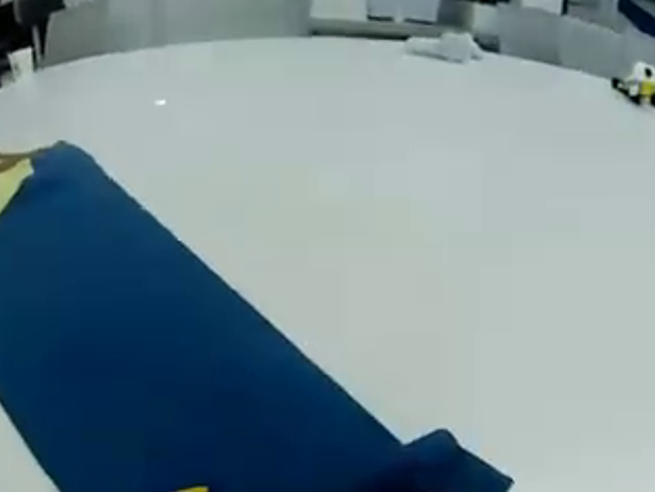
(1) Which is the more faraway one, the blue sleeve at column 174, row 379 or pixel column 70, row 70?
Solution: Pixel column 70, row 70.
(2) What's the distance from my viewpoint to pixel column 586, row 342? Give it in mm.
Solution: Estimated at 175 mm.
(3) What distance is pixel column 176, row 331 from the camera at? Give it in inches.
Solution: About 6.9 in.
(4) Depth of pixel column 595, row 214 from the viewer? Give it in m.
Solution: The camera is 0.280 m from pixel column 595, row 214.
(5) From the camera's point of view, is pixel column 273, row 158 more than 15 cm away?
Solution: Yep.
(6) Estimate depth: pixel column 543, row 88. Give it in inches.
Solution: Roughly 26.0 in from the viewpoint.
